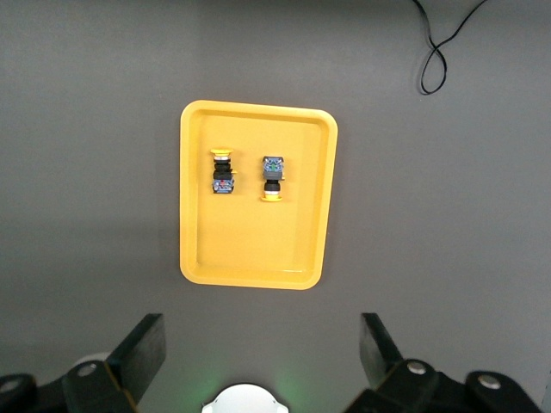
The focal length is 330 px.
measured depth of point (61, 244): 64.0 cm
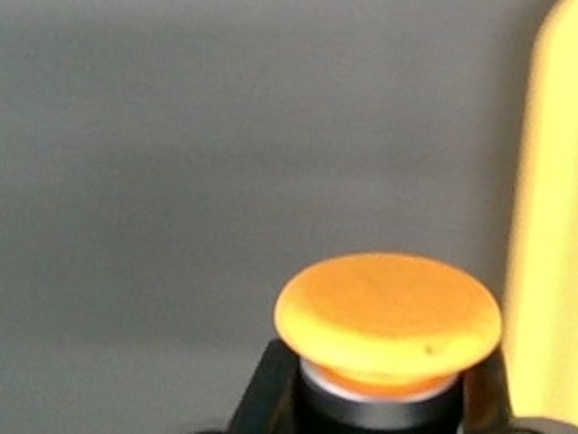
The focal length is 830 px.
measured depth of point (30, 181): 36.8 cm
